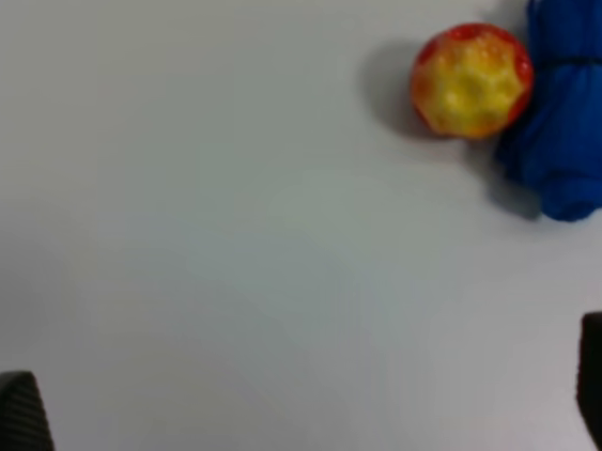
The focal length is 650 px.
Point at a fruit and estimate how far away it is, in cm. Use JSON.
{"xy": [471, 81], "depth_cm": 35.8}
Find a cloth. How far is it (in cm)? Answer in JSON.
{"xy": [580, 129], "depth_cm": 36.5}
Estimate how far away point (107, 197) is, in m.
0.382
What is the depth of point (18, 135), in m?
0.388
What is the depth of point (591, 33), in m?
0.383
